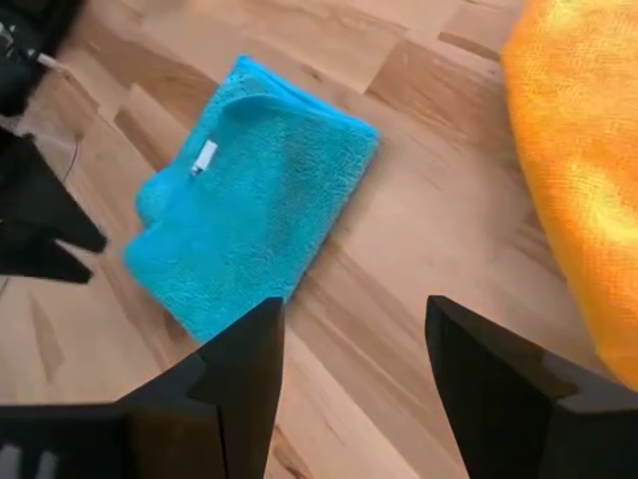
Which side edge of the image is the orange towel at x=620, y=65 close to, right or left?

right

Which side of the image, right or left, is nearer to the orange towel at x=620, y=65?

right

